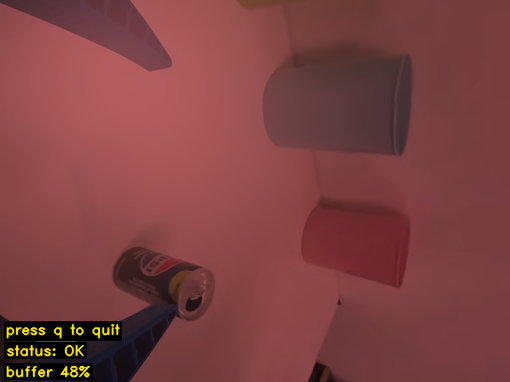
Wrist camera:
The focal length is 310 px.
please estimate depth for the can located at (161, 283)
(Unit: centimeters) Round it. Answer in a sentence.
The depth is 30 cm.

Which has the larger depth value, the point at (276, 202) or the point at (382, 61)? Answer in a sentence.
The point at (276, 202) is further away.

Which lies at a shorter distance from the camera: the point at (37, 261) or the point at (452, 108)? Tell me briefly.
the point at (37, 261)

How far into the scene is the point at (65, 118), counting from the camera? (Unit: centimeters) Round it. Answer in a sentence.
It's 29 cm away.

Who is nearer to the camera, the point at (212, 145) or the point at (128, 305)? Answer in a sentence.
Pretty sure it's the point at (128, 305).

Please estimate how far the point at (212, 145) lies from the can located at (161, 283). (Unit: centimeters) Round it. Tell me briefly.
~22 cm

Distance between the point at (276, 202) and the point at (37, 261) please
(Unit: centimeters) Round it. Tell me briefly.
Estimated: 44 cm.

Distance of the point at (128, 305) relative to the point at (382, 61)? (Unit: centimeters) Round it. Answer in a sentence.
It comes to 48 cm.

